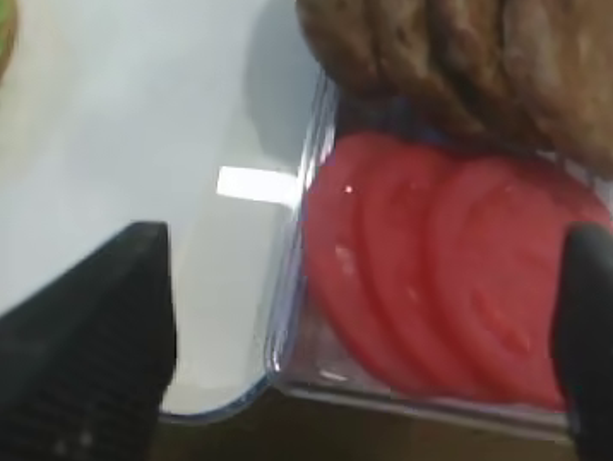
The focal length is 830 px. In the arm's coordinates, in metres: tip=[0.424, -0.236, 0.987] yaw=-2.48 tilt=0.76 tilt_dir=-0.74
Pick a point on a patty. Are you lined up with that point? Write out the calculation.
Patty: pixel (600, 38)
Spot straight below the gripper: (427, 357)
Gap right in the picture: about 0.057 m
Gap up in the picture: about 0.099 m
Picture right, in the arm's axes = (cos(yaw), sin(yaw)) = (cos(-2.48), sin(-2.48)) = (-0.789, -0.614)
Picture up, in the arm's axes = (-sin(yaw), cos(yaw)) = (0.614, -0.789)
Move = gap right * picture right + gap up * picture up = 0.057 * (-0.789, -0.614) + 0.099 * (0.614, -0.789) = (0.016, -0.113) m
Target = tip + move = (0.424, -0.236) + (0.016, -0.113) = (0.440, -0.349) m
Length of the move = sqrt(0.016^2 + (-0.113)^2) = 0.114 m
Lined up (within 0.02 m)? 0.114 >= 0.02, so no
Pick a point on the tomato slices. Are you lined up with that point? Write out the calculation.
Tomato slices: pixel (458, 266)
Spot straight below the gripper: (427, 357)
Gap right in the picture: about 0.010 m
Gap up in the picture: about 0.025 m
Picture right, in the arm's axes = (cos(yaw), sin(yaw)) = (cos(-2.48), sin(-2.48)) = (-0.789, -0.614)
Picture up, in the arm's axes = (-sin(yaw), cos(yaw)) = (0.614, -0.789)
Move = gap right * picture right + gap up * picture up = 0.010 * (-0.789, -0.614) + 0.025 * (0.614, -0.789) = (0.007, -0.026) m
Target = tip + move = (0.424, -0.236) + (0.007, -0.026) = (0.431, -0.262) m
Length of the move = sqrt(0.007^2 + (-0.026)^2) = 0.027 m
Lined up (within 0.02 m)? 0.027 >= 0.02, so no
